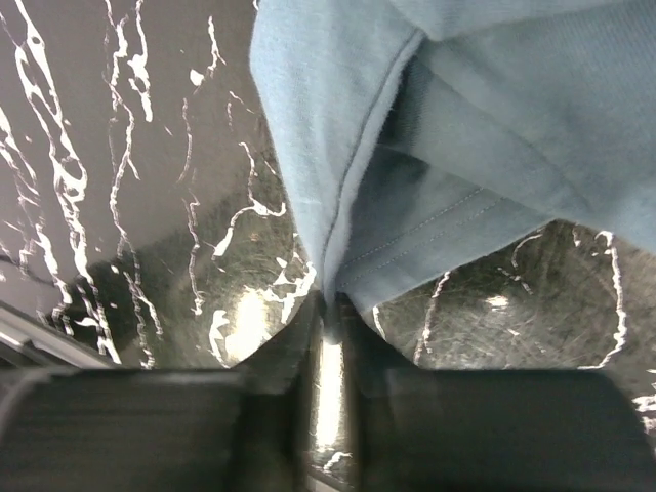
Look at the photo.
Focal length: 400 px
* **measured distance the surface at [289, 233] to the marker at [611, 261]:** No marker visible.
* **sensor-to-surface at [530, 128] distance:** 108 millimetres.
